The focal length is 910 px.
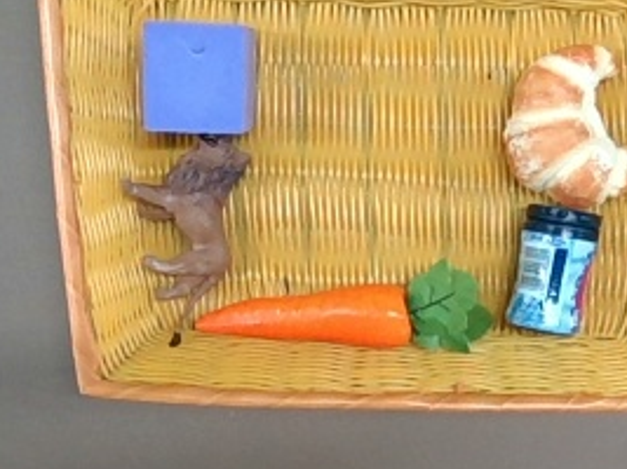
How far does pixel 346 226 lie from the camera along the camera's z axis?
60.7 centimetres

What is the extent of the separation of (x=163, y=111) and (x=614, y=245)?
29.6 cm

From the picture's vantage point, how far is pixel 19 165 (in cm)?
63.0

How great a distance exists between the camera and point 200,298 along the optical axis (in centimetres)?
61.3

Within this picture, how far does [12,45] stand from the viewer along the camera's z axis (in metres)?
0.626

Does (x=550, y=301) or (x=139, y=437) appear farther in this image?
(x=139, y=437)

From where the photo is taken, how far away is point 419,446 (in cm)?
61.0

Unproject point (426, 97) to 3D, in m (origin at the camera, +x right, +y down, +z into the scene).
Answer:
(0.074, -0.087, 0.597)

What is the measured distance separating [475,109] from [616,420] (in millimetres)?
230

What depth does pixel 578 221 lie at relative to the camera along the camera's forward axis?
21.89 inches

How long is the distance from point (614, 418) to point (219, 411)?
0.270 m

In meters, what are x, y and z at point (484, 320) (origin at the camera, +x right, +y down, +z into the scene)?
(0.111, 0.056, 0.581)

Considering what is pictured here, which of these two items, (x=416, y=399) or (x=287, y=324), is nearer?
(x=416, y=399)

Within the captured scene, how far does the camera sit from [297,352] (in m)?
0.590

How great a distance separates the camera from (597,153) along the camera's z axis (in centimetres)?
54.9

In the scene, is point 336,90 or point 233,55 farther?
point 336,90

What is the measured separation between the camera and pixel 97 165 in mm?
582

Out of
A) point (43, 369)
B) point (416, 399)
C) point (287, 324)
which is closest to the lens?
point (416, 399)

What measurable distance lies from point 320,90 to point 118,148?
0.133 metres

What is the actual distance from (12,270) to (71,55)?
0.158 meters

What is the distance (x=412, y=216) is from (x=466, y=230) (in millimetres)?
37

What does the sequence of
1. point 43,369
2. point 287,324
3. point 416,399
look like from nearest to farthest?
point 416,399 < point 287,324 < point 43,369

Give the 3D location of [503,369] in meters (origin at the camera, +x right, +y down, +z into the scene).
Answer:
(0.121, 0.086, 0.567)
